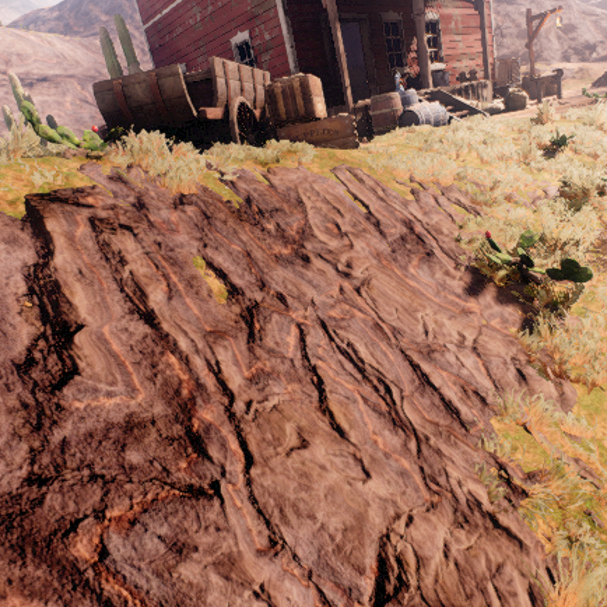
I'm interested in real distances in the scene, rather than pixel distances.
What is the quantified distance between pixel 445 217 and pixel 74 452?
4.01 metres

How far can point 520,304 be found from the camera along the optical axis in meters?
3.74

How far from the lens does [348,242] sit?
11.9 feet

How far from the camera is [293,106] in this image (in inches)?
241

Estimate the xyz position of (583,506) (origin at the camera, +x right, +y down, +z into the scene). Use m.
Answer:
(1.51, 1.08, 2.39)

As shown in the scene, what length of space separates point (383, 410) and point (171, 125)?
183 inches

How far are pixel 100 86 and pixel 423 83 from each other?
8.82 metres

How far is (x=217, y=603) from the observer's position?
1518 millimetres

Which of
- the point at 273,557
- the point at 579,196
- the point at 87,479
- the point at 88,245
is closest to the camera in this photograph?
the point at 87,479

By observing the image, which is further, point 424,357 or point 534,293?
point 534,293

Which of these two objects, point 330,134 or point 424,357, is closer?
point 424,357

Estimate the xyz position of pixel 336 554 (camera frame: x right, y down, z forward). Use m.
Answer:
(0.14, 0.97, 1.84)

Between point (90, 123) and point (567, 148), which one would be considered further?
point (90, 123)

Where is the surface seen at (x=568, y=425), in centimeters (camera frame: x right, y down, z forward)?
(169, 77, 278)

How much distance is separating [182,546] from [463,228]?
3914mm

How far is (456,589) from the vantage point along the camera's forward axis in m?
1.99

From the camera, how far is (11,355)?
1688mm

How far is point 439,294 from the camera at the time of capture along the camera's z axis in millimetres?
3694

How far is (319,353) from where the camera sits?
8.52 feet

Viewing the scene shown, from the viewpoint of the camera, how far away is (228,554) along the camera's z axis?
165 cm

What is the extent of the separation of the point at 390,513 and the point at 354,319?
3.98ft

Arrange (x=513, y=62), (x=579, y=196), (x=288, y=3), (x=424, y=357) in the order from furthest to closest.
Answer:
(x=513, y=62), (x=288, y=3), (x=579, y=196), (x=424, y=357)

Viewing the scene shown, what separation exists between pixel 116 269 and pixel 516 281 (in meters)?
3.29
